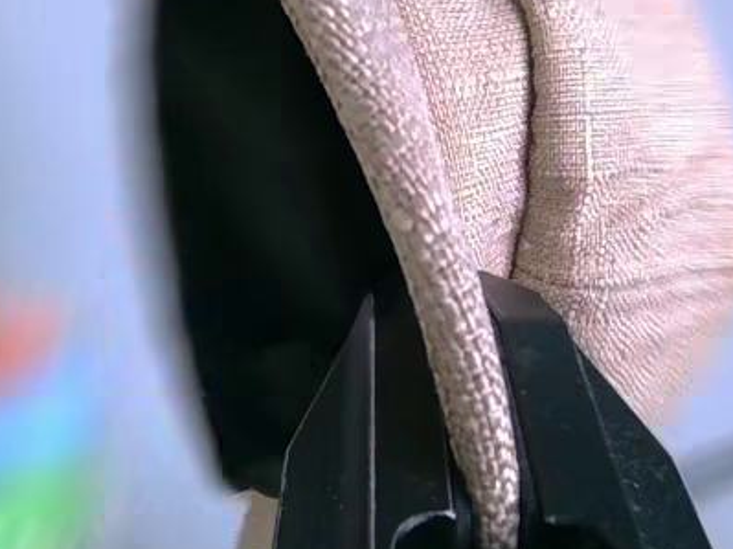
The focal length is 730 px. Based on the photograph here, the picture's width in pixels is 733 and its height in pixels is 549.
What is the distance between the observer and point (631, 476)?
0.062 metres

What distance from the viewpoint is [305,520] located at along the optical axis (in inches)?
2.29

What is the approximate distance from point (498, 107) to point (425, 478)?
0.062 meters

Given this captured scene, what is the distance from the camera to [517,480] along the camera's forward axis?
6.2 centimetres

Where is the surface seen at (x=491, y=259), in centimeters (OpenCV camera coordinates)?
(1.8, -0.2, 10.7)

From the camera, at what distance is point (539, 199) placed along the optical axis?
10.7 cm

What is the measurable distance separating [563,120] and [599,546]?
2.57 inches

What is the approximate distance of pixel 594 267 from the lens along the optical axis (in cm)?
10.5

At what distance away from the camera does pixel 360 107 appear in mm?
69

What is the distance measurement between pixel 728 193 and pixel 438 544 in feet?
0.280

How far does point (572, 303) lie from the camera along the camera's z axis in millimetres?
105

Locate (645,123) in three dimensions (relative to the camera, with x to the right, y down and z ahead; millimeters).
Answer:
(41, -22, 109)

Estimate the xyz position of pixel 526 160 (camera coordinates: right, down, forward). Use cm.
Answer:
(2.4, -1.7, 10.9)

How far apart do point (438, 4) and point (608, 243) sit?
0.042m

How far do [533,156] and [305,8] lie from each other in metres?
0.049

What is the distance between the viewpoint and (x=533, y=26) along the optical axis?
0.107 meters

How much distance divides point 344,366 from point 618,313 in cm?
5.1

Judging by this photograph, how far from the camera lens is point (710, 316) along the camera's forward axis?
116 millimetres
